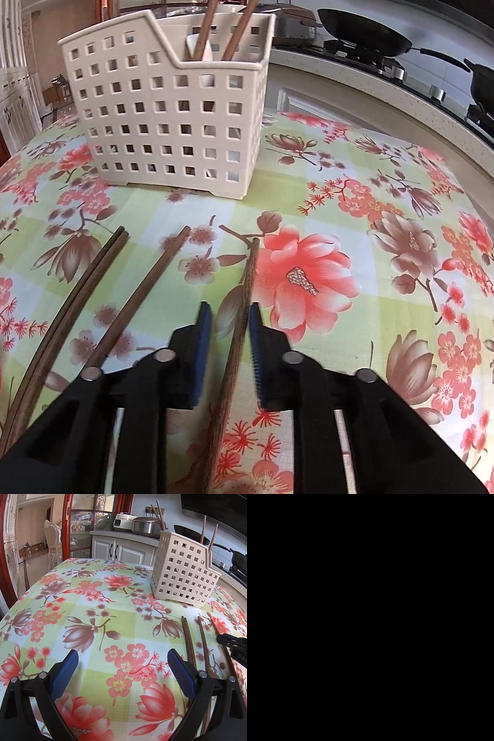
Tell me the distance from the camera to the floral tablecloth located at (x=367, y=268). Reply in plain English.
It's 16 centimeters away.
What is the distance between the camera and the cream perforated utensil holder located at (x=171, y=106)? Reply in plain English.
Its depth is about 13 centimeters.
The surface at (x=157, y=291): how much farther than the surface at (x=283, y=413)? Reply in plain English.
About 4 centimeters further away.
